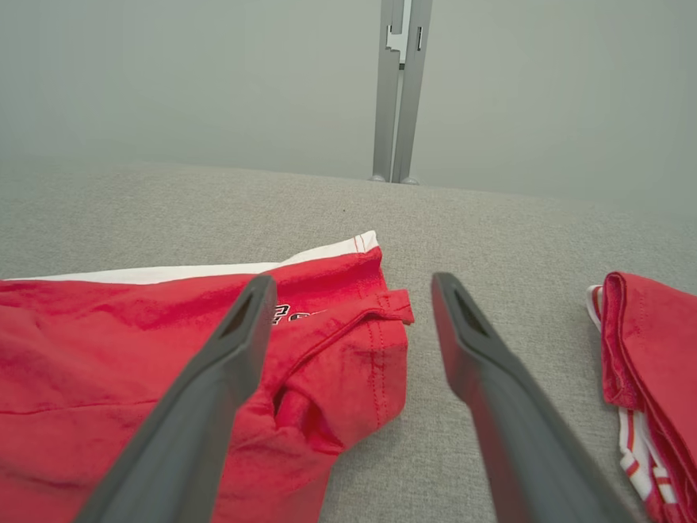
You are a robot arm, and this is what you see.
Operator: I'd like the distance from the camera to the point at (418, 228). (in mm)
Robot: 382 mm
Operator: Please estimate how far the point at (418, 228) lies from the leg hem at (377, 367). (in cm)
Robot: 21.5 cm
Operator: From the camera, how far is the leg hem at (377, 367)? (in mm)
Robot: 192 mm
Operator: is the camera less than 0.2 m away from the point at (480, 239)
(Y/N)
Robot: N
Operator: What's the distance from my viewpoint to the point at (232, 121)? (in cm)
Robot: 76.5 cm
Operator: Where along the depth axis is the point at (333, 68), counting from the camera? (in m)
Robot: 0.680 m
